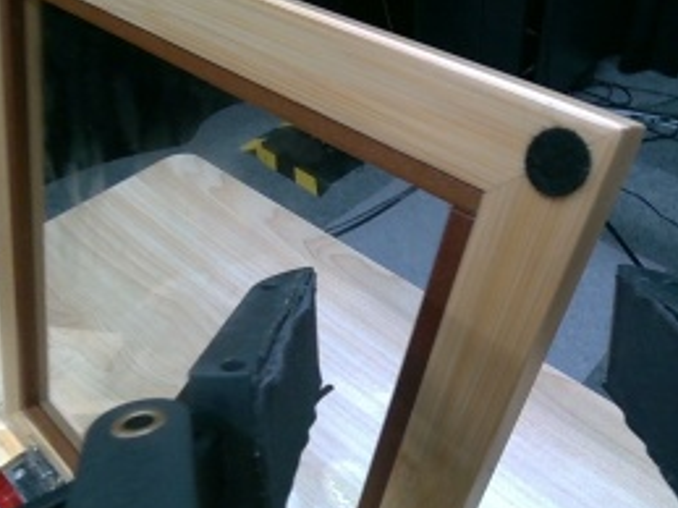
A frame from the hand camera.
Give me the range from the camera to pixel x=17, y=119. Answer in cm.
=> 22.4 centimetres
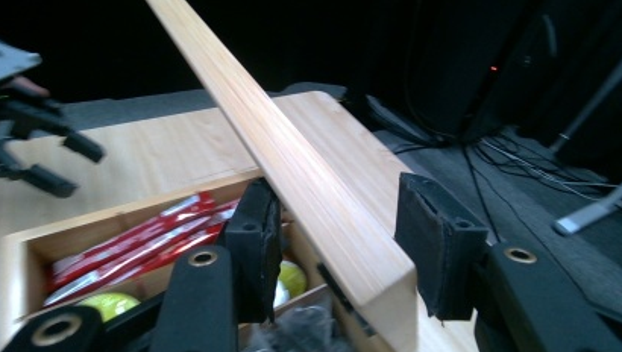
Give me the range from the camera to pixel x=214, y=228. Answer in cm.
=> 30.0 centimetres
